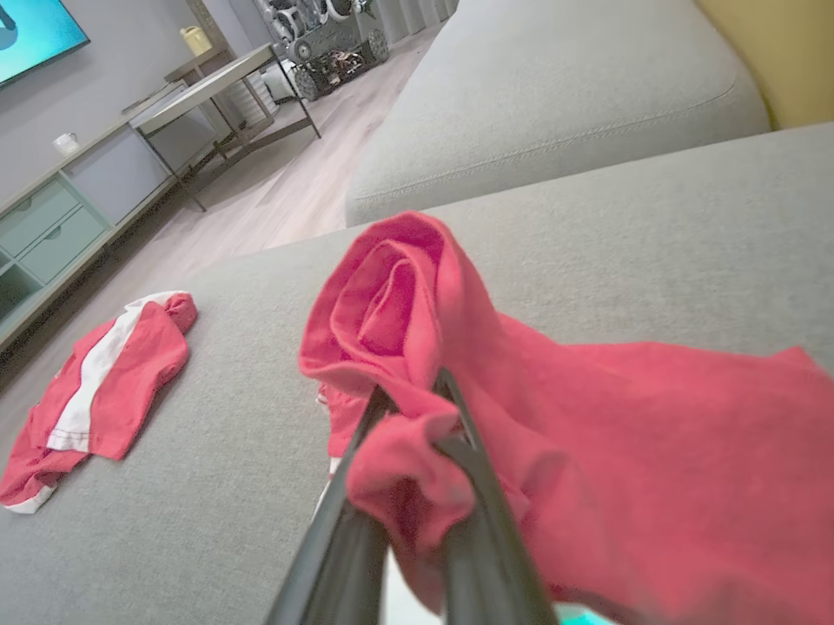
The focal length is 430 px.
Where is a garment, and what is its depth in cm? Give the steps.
Location: (87, 415)
Opposite edges: (23, 513), (171, 292)
Size in the image = √((171 - 23)² + (513 - 292)²) = 266 px
Real size ≈ 24.9 cm
Depth = focal length × real size / size in the image = 430 × 24.9 / 266 = 40.3 cm
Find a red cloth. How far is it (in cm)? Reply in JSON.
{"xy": [709, 506], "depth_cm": 14.7}
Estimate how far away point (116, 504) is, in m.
0.324
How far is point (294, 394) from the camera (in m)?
0.310
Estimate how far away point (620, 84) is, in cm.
50.0
